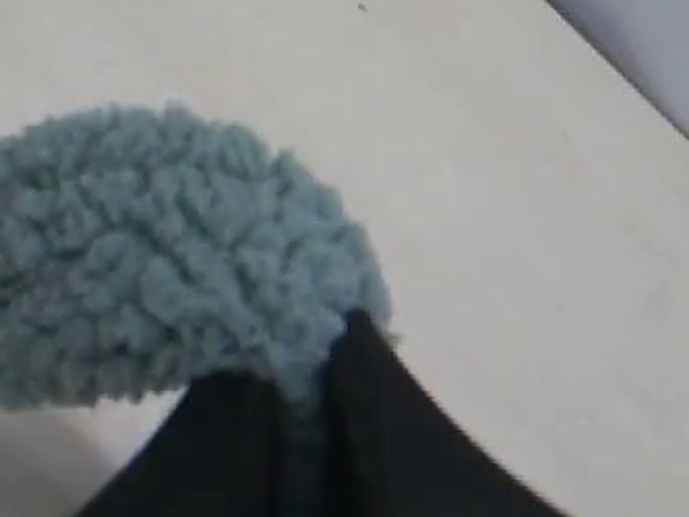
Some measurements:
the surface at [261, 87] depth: 13.8 in
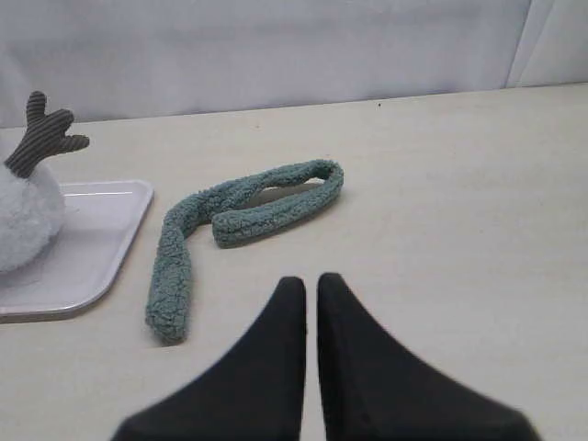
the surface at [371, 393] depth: 2.5 in
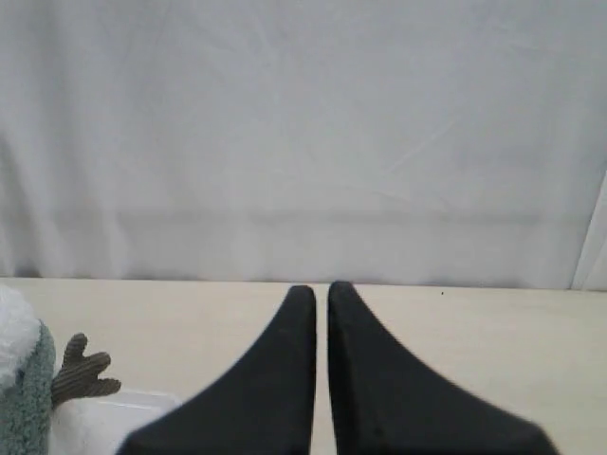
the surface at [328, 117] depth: 26.9 in
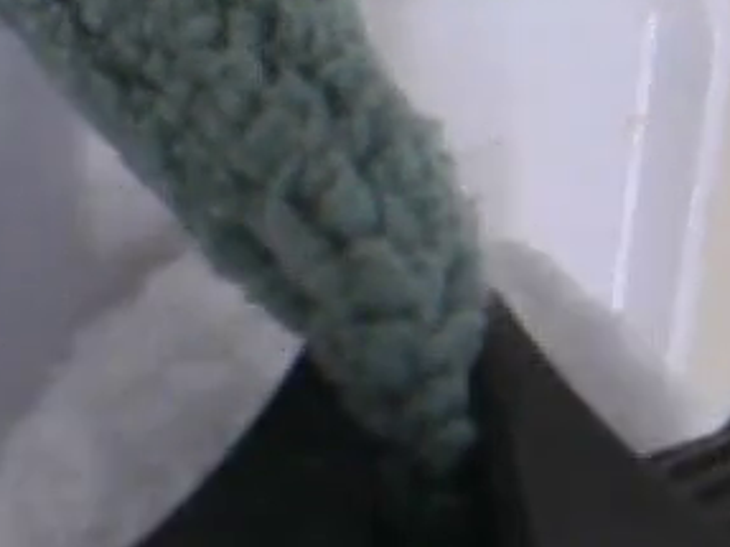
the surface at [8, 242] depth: 8.2 in
